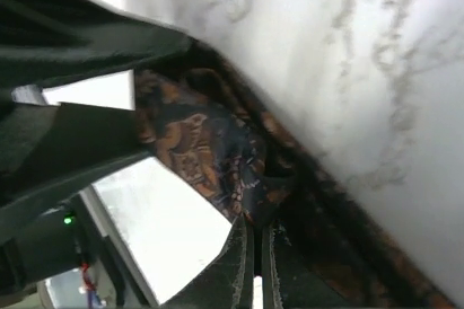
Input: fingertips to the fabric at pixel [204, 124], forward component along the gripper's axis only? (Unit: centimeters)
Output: 3.4cm
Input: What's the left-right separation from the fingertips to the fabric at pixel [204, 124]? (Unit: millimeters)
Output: 20mm left
